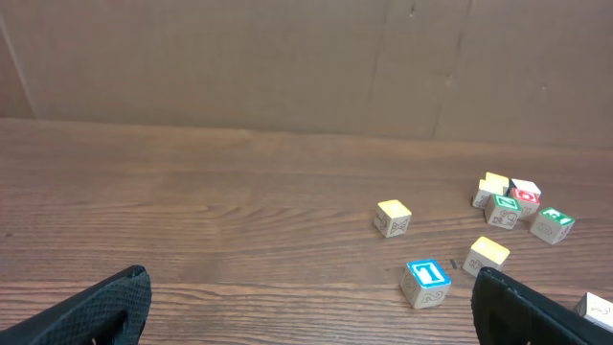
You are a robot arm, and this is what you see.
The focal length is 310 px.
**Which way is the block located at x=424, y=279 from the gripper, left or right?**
Right

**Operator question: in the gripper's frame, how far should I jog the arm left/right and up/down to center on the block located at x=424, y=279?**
4.2 inches right; 5.4 inches down

